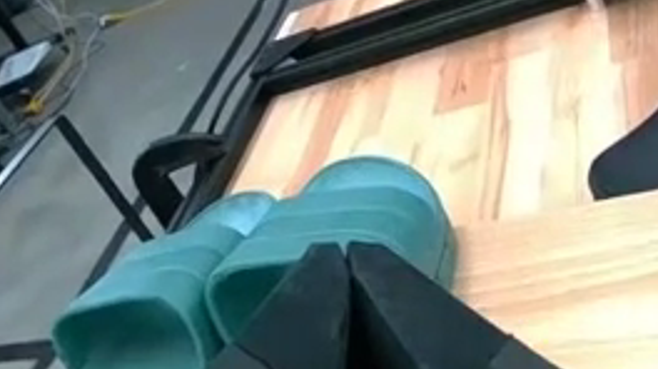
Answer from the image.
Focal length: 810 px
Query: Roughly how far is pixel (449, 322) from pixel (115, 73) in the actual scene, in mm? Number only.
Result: 4066
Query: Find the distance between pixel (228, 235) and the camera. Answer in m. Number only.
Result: 0.445
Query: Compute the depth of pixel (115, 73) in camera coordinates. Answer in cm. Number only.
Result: 395.7
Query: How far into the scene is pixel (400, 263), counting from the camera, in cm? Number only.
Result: 9.6
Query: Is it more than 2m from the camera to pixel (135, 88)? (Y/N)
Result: Y
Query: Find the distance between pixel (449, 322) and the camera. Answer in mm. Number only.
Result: 79
